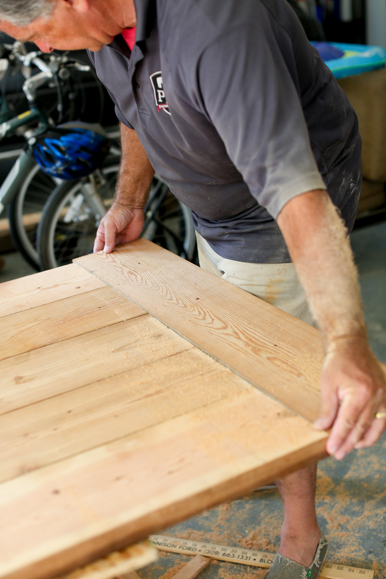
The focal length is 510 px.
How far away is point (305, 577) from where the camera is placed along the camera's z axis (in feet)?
3.98

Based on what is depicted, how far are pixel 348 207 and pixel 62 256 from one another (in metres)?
2.25

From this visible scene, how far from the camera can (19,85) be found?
3.56m

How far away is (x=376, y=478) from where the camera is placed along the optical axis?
1595 mm

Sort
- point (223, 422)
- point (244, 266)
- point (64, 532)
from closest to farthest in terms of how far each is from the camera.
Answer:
point (64, 532)
point (223, 422)
point (244, 266)

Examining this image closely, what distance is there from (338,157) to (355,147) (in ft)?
0.28

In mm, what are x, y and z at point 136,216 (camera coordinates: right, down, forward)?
(-166, -214, 1499)

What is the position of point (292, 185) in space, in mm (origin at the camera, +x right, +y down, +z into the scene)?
(147, -154, 763)

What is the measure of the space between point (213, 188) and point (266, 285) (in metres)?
0.28

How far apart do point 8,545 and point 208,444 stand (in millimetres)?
275

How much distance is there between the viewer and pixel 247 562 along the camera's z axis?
4.42 ft

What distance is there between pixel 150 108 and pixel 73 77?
1.96m

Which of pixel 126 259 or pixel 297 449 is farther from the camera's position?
pixel 126 259

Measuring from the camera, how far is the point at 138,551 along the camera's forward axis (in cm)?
66

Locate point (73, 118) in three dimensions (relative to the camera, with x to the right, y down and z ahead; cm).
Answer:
(-70, -100, 300)

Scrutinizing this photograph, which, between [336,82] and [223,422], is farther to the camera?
[336,82]

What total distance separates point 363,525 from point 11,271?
274cm

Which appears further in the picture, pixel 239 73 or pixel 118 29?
pixel 118 29

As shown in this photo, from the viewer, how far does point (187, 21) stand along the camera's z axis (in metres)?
0.84

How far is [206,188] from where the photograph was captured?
1165mm

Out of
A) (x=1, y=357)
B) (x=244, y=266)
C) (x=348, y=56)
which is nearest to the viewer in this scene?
(x=1, y=357)

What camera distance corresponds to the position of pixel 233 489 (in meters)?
0.66

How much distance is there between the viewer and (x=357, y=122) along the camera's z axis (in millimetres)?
1234
